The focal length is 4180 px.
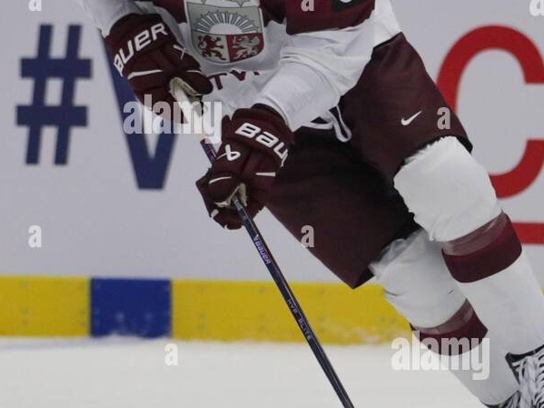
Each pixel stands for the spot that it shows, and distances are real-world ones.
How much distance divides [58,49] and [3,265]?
2.02ft

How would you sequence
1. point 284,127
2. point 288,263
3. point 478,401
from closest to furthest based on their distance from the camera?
point 284,127, point 478,401, point 288,263

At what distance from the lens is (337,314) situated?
36.1 ft

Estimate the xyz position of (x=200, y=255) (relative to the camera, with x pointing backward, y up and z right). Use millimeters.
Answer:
(-11258, -139, -193)

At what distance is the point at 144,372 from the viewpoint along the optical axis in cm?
1041

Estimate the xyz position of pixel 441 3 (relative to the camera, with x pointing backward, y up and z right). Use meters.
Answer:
(-11.05, 0.53, 0.45)

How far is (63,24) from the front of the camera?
11.4 metres

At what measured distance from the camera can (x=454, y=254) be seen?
7.72m

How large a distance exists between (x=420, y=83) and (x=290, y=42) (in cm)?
28

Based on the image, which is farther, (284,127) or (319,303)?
(319,303)

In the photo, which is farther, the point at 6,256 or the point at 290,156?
the point at 6,256

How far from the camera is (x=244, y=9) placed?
7681 mm

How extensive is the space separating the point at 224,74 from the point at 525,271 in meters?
0.69

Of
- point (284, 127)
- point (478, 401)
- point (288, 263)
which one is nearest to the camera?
point (284, 127)

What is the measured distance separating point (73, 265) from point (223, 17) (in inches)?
147

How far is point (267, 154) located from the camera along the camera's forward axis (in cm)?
731

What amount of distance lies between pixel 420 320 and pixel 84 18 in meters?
3.52

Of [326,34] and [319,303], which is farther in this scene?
[319,303]

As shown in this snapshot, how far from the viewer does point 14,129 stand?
1152 centimetres

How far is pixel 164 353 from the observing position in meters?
10.9

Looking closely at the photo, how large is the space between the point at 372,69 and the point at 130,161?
3.57m

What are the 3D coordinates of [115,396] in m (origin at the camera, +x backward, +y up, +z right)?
(-9.73, -0.45, -0.36)

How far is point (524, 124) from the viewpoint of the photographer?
35.6ft
